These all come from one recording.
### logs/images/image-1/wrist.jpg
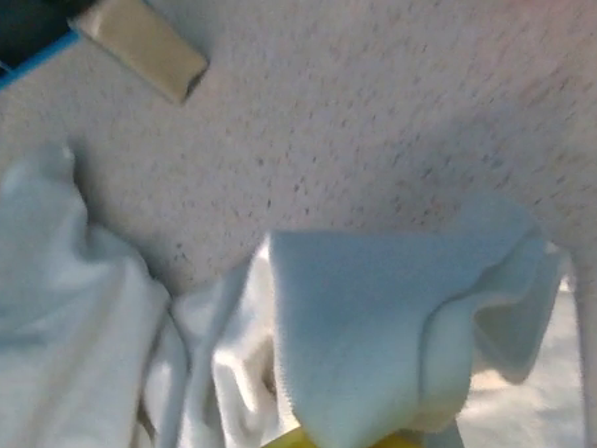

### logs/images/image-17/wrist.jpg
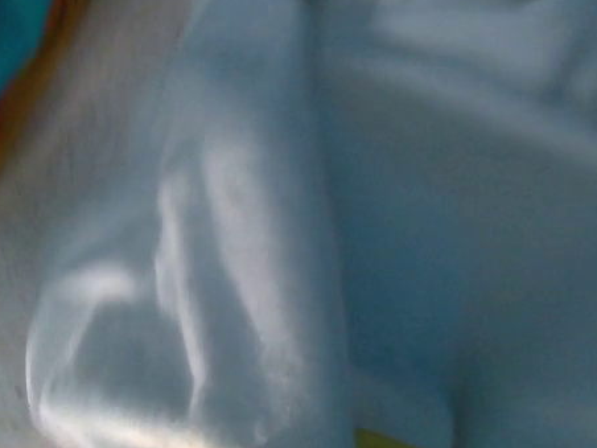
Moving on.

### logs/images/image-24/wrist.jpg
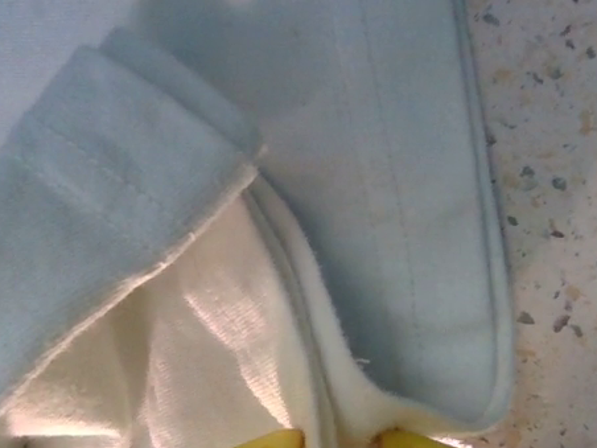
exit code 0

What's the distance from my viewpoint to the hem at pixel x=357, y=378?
Approximately 8.8 centimetres.
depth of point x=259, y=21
Approximately 9.8 centimetres.
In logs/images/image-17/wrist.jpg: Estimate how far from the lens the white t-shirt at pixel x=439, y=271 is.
Approximately 18.8 centimetres.
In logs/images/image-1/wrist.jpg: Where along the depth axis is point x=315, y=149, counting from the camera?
Approximately 32.2 centimetres.
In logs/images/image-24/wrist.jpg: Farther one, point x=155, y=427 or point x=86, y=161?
Point x=155, y=427.
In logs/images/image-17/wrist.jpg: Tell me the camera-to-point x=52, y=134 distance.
Approximately 28.2 centimetres.
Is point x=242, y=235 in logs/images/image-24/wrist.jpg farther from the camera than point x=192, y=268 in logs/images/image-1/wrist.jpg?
No.
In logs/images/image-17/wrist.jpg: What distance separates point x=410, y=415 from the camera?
Approximately 17.3 centimetres.
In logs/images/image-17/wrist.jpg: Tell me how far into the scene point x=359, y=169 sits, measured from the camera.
Approximately 20.6 centimetres.
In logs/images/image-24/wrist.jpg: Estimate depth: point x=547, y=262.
Approximately 8.5 centimetres.
